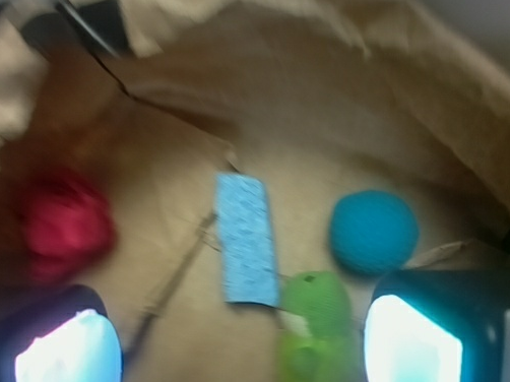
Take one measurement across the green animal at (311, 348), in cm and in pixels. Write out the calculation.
Physical size ≈ 3.4 cm
Edges: (279, 352), (357, 344)
Size in the image = √((357 − 279)² + (352 − 344)²) = 78 px
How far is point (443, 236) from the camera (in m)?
0.165
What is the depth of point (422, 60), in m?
0.108
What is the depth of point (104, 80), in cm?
18.8
